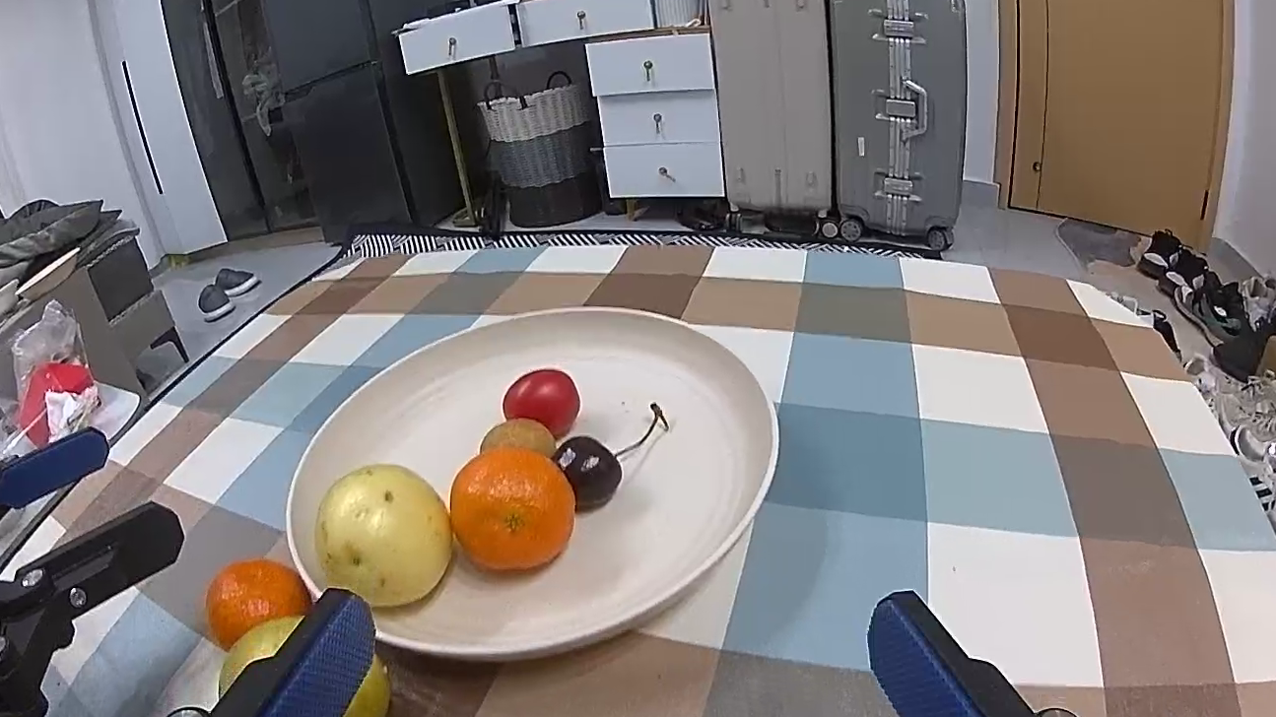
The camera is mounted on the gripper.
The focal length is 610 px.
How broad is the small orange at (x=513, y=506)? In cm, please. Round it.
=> 4 centimetres.
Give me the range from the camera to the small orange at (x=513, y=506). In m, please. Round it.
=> 0.19 metres.
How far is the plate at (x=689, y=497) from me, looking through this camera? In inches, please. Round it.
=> 9 inches.
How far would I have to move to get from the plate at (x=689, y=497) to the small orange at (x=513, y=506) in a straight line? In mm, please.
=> 70 millimetres.
